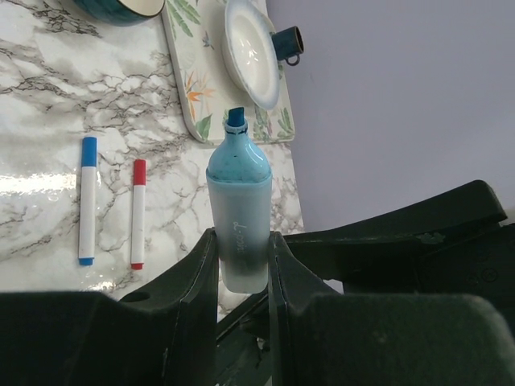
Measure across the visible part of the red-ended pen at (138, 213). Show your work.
Physical size ≈ 12.2 cm
Endpoints: (137, 269), (140, 159)
Apparent size = sqrt((140 - 137)^2 + (269 - 159)^2) = 110 px
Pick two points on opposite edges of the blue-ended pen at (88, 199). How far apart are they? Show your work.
Physical size ≈ 12.3 cm
Endpoints: (86, 265), (90, 137)
Apparent size = sqrt((90 - 86)^2 + (265 - 137)^2) = 128 px
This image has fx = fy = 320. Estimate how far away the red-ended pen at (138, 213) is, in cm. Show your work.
Distance from the camera = focal length * physical size / apparent size = 320 * 12.2 / 110 = 35.5 cm
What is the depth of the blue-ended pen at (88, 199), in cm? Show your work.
Distance from the camera = focal length * physical size / apparent size = 320 * 12.3 / 128 = 30.8 cm
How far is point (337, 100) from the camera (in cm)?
82.4
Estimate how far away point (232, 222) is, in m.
0.121
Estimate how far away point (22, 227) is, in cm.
24.8
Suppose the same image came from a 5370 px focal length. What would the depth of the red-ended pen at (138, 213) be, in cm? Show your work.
Distance from the camera = focal length * physical size / apparent size = 5370 * 12.2 / 110 = 595.6 cm
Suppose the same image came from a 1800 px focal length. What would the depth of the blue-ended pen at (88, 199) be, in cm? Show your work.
Distance from the camera = focal length * physical size / apparent size = 1800 * 12.3 / 128 = 173.0 cm
